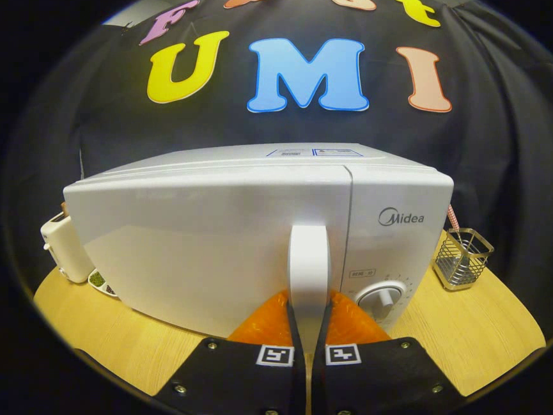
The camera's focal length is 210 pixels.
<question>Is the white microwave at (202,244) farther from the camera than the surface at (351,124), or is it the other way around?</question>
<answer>surface at (351,124)</answer>
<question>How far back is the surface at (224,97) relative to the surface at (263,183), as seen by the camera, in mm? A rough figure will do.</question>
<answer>392</answer>
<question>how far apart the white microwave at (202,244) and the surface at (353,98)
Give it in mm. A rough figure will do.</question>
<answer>545</answer>
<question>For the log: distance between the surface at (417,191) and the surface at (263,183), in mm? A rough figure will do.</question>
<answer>87</answer>
